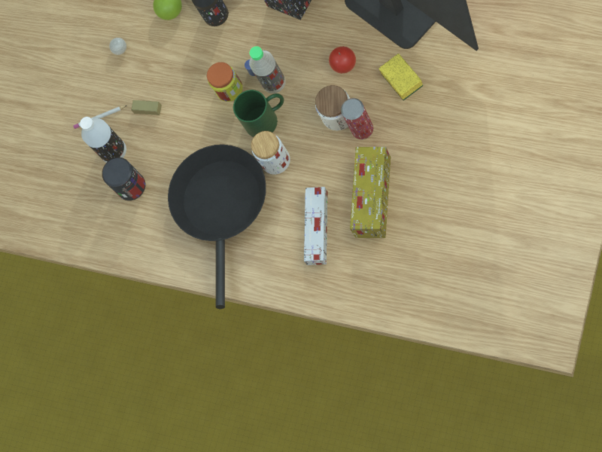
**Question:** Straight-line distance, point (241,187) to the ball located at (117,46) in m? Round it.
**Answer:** Approximately 0.5 m.

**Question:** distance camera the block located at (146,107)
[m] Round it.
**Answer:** Approximately 3.5 m.

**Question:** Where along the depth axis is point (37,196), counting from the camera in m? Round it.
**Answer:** Approximately 3.6 m.

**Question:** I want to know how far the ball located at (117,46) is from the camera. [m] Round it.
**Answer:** Approximately 3.6 m.

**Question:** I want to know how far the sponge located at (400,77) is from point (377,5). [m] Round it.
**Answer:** Approximately 0.2 m.

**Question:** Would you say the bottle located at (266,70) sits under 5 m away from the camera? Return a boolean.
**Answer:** True

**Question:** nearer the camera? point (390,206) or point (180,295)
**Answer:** Point (390,206).

